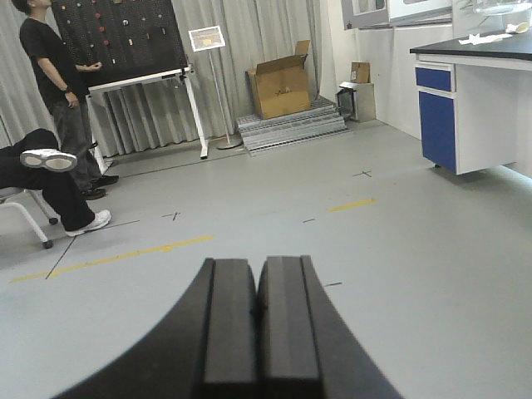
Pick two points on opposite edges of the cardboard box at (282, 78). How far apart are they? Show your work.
Physical size: about 52.2 cm
Edges: (279, 59), (290, 113)
Size in the image = sqrt((290 - 279)^2 + (113 - 59)^2) = 55 px
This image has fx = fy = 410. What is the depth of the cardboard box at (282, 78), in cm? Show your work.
Depth = focal length * physical size / size in the image = 410 * 52.2 / 55 = 389.1 cm
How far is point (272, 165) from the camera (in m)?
3.247
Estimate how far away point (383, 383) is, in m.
0.076
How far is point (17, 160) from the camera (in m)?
2.324
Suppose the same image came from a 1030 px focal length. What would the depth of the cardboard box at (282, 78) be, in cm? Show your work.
Depth = focal length * physical size / size in the image = 1030 * 52.2 / 55 = 977.6 cm
